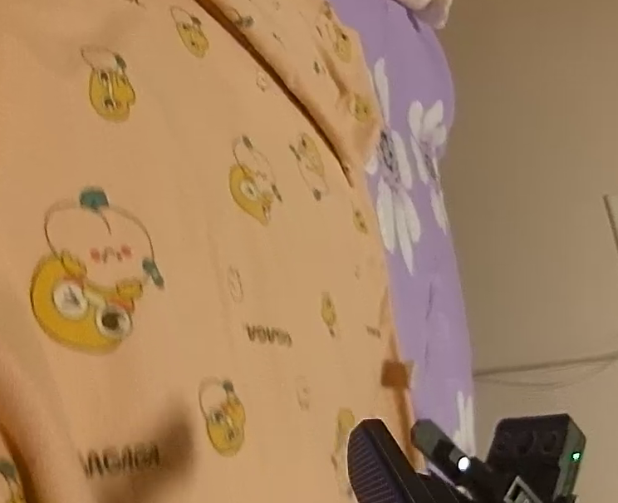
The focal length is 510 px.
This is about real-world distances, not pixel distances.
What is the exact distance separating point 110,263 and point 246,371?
73mm

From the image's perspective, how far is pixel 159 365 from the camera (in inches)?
5.47

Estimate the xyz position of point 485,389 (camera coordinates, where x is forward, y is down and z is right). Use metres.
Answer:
(1.126, 0.311, 0.426)

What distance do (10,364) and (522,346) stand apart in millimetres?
1191

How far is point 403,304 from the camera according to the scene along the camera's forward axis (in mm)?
453

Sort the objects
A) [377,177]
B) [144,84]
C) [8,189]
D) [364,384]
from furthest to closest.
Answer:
[377,177] → [364,384] → [144,84] → [8,189]

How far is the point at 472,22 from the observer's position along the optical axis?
1400 millimetres

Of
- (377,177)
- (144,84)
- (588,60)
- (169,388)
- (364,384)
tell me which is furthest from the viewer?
(588,60)

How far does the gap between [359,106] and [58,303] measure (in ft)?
1.094

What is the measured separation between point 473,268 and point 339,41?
0.905m

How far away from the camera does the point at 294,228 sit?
0.258 m

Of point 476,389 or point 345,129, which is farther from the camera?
point 476,389

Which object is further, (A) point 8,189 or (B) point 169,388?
(B) point 169,388

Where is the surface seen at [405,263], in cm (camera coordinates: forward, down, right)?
(50.3, 1.1, 9.7)

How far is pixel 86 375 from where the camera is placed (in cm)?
11.2

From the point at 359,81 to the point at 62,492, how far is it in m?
0.410

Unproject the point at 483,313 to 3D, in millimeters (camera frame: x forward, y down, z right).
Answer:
(1180, 141, 427)

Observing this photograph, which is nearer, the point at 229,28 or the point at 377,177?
the point at 229,28

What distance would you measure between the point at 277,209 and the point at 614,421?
1110mm

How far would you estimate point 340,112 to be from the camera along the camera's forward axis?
1.211ft

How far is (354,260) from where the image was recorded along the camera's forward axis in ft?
1.101

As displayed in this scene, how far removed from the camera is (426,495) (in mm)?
88

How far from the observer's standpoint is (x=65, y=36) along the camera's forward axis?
0.131m
